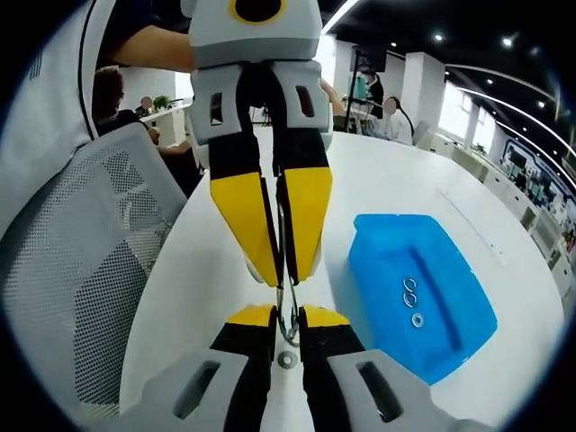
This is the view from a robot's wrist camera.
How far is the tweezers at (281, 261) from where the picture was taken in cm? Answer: 7.8
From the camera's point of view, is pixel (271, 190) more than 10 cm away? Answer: yes
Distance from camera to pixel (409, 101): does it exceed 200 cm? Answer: yes
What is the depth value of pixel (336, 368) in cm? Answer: 4.8
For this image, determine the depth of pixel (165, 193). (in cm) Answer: 24.6
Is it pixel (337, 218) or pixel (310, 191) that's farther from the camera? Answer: pixel (337, 218)
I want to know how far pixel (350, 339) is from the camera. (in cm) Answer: 6.7
